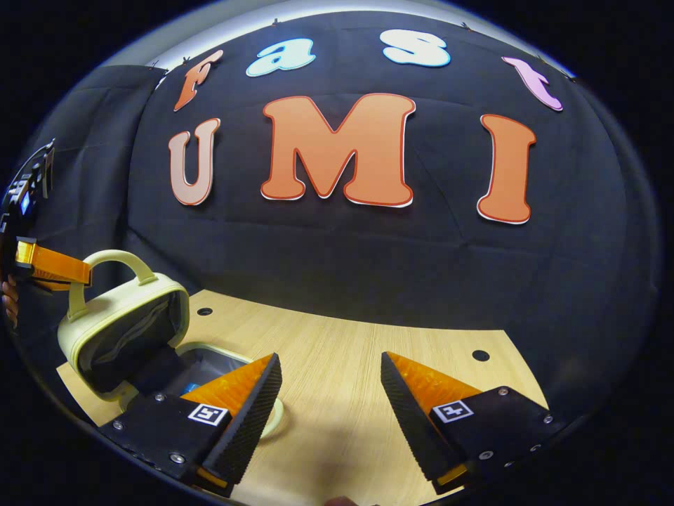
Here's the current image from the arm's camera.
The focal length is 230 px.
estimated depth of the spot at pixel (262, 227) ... 56.0 centimeters
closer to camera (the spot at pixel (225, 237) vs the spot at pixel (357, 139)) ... the spot at pixel (357, 139)
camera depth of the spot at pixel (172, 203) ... 59.8 centimeters
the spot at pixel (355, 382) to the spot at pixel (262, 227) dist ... 47.2 centimeters
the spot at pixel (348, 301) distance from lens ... 59.2 centimeters
